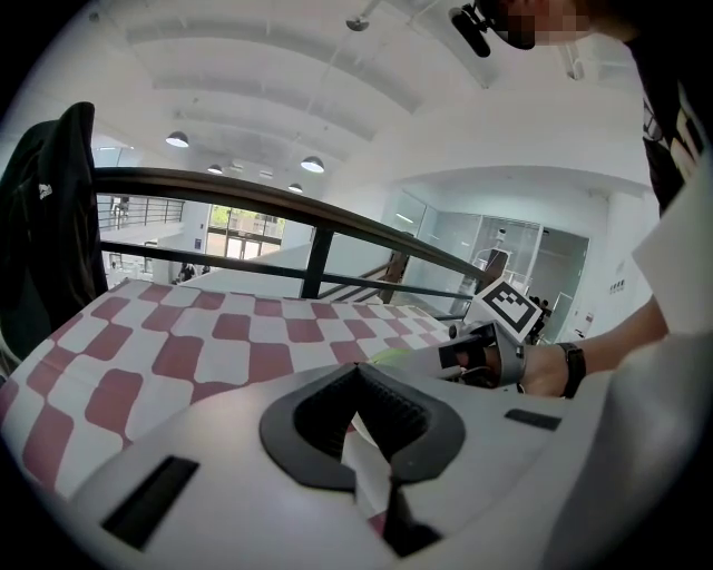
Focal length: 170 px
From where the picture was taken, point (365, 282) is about 67 cm away.
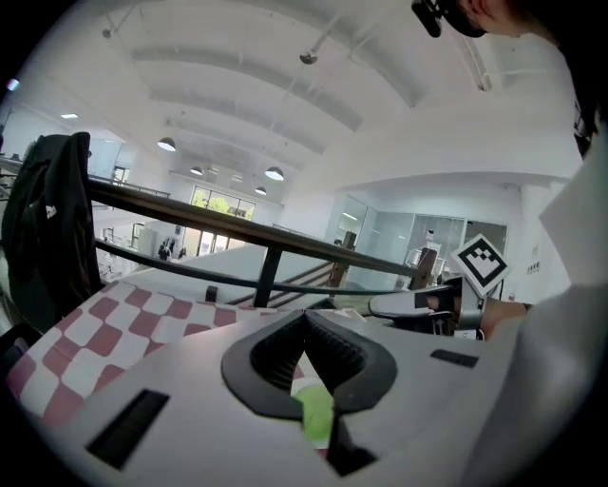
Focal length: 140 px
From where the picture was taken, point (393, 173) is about 176 cm away.
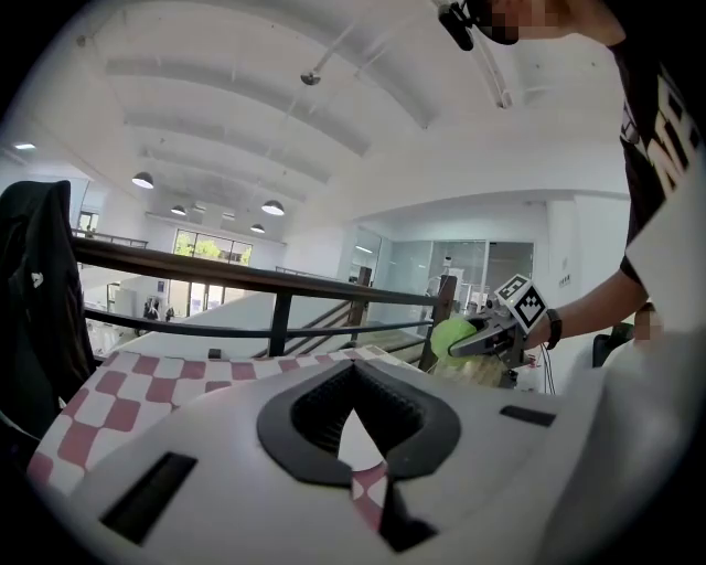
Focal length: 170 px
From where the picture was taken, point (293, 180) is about 390 cm away.
